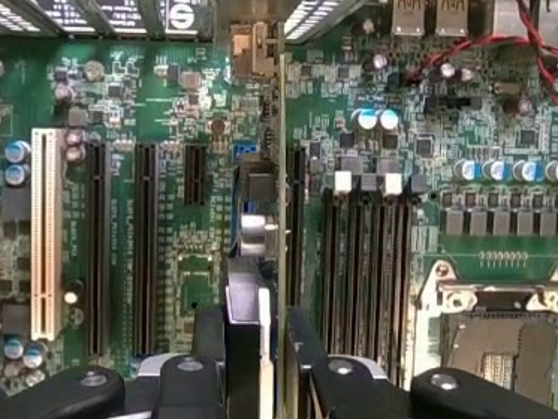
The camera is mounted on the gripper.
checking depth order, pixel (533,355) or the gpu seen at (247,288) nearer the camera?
The gpu seen at (247,288)
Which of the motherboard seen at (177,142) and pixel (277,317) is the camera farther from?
The motherboard seen at (177,142)
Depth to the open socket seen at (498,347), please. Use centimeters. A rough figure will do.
About 27 cm
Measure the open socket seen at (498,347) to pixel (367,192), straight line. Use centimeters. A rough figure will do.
About 10 cm
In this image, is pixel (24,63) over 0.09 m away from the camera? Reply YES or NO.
YES
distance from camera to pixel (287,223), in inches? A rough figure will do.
About 10 in
